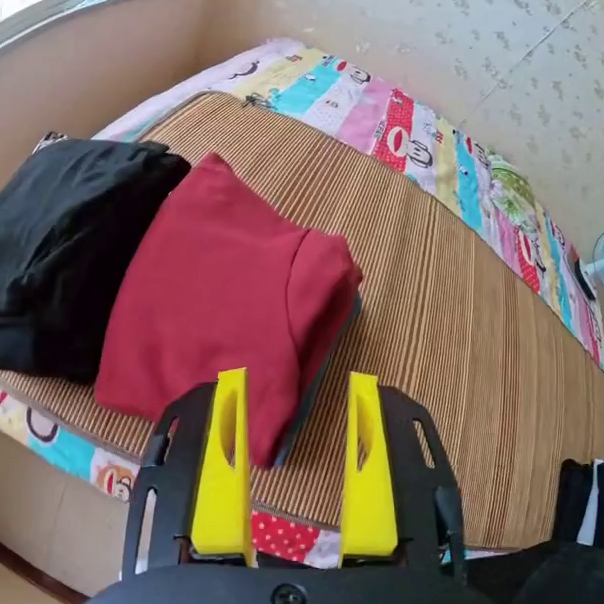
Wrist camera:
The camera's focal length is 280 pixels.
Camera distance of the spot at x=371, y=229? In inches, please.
25.0 in
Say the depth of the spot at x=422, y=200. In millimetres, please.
767 mm
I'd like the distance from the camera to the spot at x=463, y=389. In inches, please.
21.5 in
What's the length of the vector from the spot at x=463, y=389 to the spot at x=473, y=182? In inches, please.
35.7 in
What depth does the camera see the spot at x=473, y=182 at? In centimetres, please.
101.4 cm
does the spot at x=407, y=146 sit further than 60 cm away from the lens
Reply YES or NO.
YES
